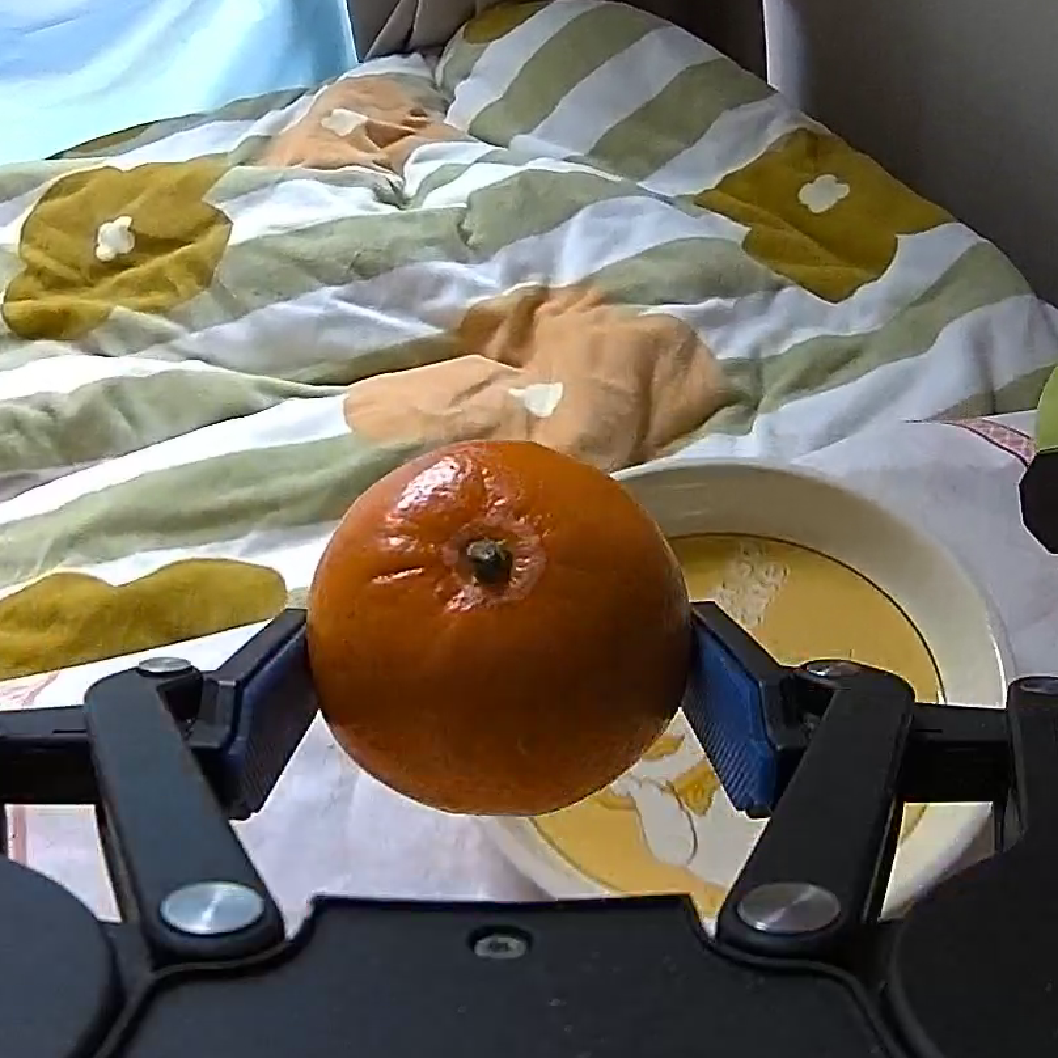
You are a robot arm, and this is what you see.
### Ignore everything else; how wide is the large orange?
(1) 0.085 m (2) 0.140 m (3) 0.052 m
(3)

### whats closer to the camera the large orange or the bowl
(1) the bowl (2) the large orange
(2)

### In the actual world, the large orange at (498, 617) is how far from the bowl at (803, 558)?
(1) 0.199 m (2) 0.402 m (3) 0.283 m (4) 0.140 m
(3)

